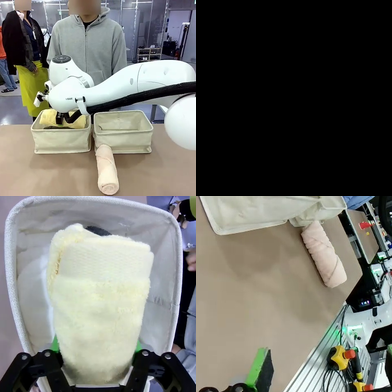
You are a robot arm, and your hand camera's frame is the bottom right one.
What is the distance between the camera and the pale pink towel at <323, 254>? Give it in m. approximately 0.619 m
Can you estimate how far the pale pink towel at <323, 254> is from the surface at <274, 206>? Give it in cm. approximately 28.7 cm
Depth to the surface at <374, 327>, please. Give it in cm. approximately 98.0 cm
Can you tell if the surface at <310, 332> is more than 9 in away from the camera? yep
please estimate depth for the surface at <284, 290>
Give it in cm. approximately 48.5 cm
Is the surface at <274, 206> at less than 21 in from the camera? yep
